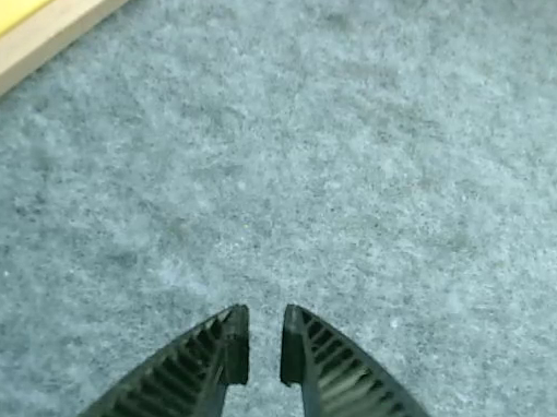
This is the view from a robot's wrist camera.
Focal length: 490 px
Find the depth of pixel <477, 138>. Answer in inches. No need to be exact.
8 in
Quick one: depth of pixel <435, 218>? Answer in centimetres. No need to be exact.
18 cm
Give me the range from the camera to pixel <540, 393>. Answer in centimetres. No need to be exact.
16 cm
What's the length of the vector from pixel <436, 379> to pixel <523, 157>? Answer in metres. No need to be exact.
0.10 m
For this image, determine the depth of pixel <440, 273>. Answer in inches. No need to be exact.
7 in
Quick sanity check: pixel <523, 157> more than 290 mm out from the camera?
no
